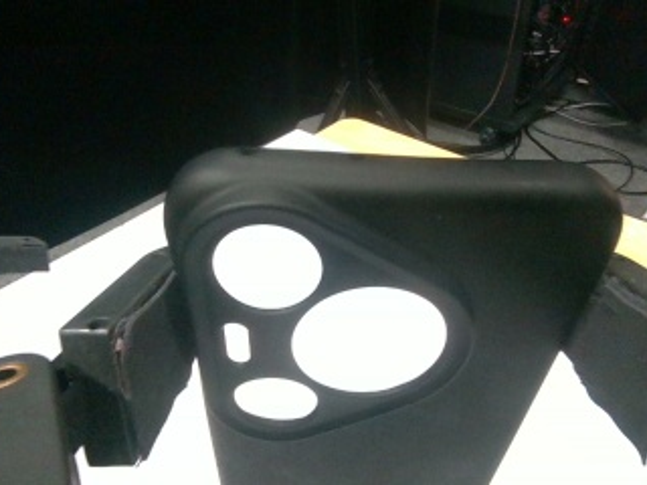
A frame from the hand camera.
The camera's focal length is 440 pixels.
From the camera's point of view, which is nearer: the surface at [587, 49] or the surface at [302, 374]?
Answer:
The surface at [302, 374]
Quick one: depth of the surface at [166, 459], in cm? A rough figure will do.
Answer:
Roughly 27 cm
How far is the surface at [87, 172] from me, looking through this camera, in cm? A rough figure will do.
Answer:
Roughly 107 cm
From the camera's point of view, is the surface at [229, 95] or the surface at [405, 465] farther away?
Answer:
The surface at [229, 95]
What's the z-distance of the surface at [508, 150] from the camera, in cm? A rough figure will do.
Answer:
Roughly 162 cm
